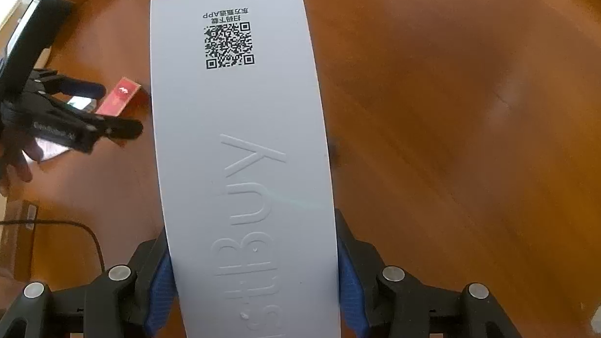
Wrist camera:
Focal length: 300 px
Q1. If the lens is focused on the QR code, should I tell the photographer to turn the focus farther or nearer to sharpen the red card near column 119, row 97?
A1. farther

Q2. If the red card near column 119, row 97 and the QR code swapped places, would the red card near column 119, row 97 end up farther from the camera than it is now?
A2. no

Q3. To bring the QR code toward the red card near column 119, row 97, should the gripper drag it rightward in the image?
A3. no

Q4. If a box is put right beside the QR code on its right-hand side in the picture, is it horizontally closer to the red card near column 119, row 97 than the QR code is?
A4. no

